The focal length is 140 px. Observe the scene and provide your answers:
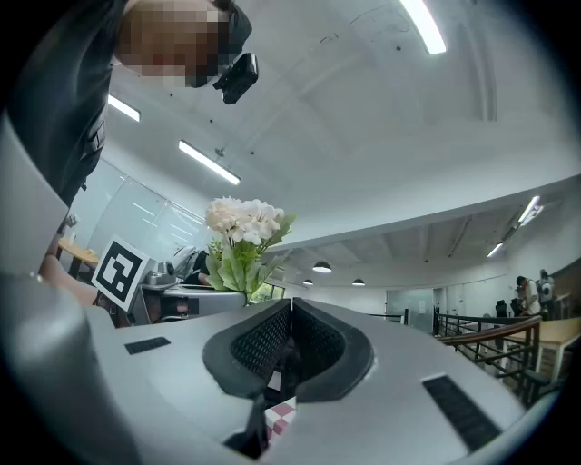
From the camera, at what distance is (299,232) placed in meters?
2.47

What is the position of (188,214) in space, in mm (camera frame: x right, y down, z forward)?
(-2567, -397, 2906)

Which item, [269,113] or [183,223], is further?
[183,223]

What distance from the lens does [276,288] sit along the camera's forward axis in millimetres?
6770

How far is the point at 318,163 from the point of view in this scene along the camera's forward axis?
8.899ft

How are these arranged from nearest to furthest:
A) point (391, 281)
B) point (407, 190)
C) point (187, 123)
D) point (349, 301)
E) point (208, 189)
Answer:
point (407, 190)
point (187, 123)
point (208, 189)
point (391, 281)
point (349, 301)

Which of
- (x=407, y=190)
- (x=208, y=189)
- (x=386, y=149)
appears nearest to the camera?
(x=407, y=190)

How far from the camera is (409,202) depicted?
129.4 centimetres

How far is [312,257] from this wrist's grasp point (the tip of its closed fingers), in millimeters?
7061

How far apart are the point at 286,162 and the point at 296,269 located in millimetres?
5468

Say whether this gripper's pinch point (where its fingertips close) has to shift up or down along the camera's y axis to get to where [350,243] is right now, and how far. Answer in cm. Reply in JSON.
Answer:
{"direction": "down", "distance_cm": 45.4}

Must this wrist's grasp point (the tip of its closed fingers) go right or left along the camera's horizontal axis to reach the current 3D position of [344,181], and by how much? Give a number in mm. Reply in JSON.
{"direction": "right", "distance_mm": 917}

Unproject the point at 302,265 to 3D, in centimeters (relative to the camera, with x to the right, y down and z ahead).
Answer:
(58.8, 194.9, 751.2)

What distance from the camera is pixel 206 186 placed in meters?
3.47

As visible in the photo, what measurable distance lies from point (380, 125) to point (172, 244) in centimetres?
473.1

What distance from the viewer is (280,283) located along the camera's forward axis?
21.702ft

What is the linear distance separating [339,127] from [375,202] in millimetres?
1480

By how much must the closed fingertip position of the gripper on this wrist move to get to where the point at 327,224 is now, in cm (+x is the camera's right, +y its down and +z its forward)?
(54.6, -14.6, 196.3)

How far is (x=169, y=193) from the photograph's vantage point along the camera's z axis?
2821mm

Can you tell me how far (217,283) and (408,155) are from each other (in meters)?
2.53

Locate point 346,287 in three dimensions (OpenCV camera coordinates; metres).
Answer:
(2.908, 3.047, 6.790)

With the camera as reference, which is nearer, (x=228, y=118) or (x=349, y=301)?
(x=228, y=118)

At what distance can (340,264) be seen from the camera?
7084 millimetres

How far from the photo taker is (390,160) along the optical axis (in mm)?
1700

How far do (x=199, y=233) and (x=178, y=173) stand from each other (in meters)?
2.02

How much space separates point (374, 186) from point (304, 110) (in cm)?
167.0
